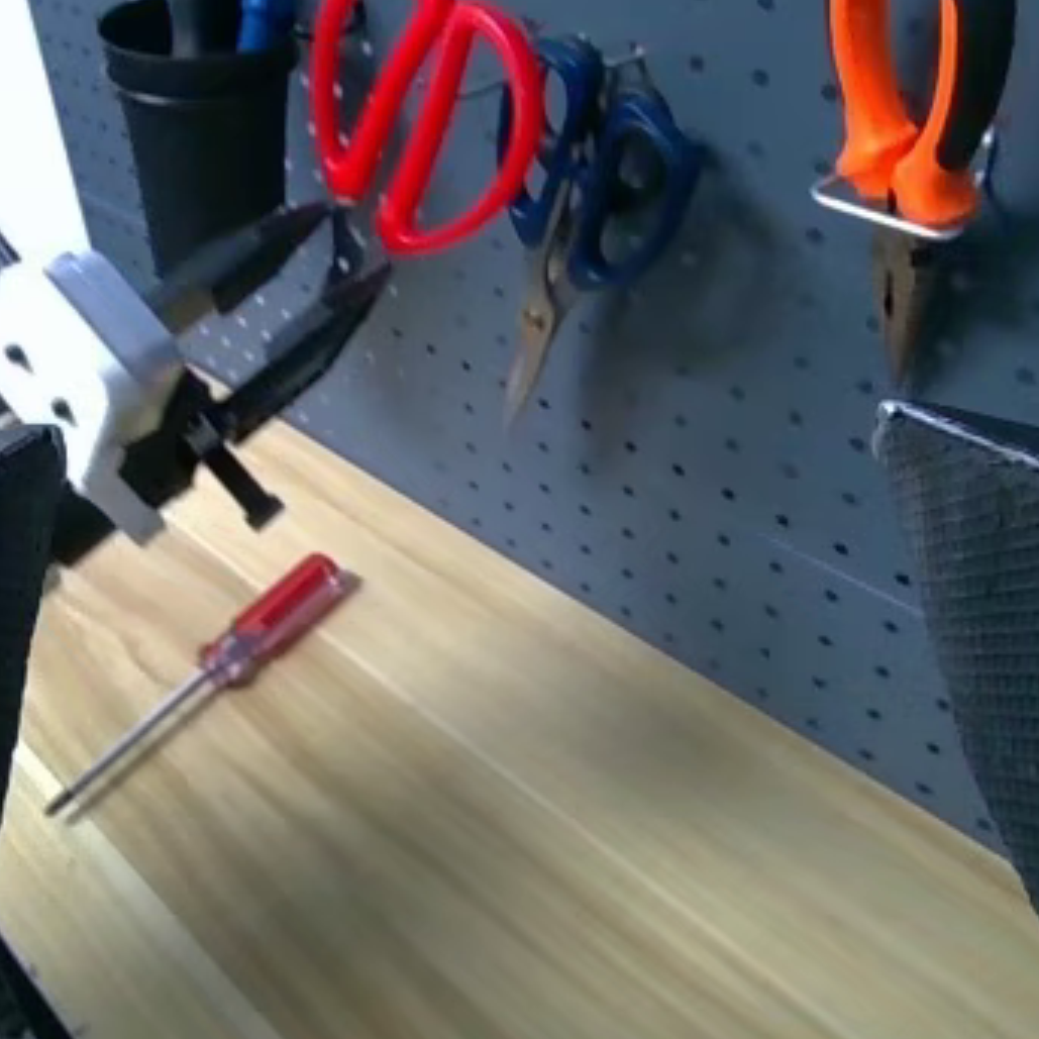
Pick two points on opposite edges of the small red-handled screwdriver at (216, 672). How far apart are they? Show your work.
True size ≈ 17.3 cm
Edge pixels: (62, 808), (338, 566)
Size in the image = sqrt((338 - 62)^2 + (808 - 566)^2) = 367 px
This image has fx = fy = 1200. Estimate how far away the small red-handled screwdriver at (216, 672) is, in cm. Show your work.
Distance = focal length * true size / size in the image = 1200 * 17.3 / 367 = 56.6 cm
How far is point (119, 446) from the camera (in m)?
0.347
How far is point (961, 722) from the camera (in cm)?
9.3
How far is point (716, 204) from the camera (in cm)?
40.8
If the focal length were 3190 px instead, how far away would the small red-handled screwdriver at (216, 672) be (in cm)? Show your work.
Distance = focal length * true size / size in the image = 3190 * 17.3 / 367 = 150.4 cm
